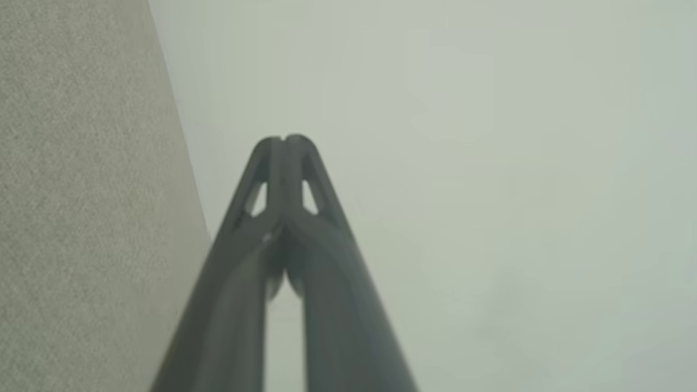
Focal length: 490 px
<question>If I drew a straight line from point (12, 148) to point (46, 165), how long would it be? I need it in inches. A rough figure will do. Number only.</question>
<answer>1</answer>
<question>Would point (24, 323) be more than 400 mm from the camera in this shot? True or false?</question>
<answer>False.</answer>
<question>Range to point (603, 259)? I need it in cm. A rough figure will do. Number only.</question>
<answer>92</answer>
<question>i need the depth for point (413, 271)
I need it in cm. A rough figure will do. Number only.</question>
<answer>93</answer>
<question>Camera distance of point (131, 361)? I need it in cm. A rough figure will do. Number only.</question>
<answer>32</answer>
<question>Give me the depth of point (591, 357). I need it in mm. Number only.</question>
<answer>1127</answer>
